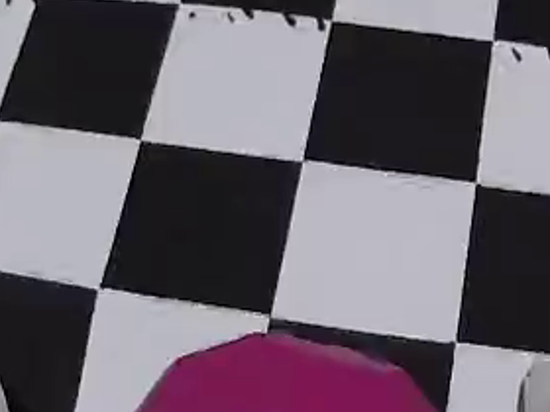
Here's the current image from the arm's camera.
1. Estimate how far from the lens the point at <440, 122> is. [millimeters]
126 mm.
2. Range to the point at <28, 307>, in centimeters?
12.1 cm.
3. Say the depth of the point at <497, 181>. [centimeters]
12.2 cm.
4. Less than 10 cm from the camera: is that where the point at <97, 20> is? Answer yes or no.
No.
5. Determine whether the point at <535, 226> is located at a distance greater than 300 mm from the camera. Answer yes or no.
No.
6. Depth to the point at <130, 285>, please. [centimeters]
12.1 cm.
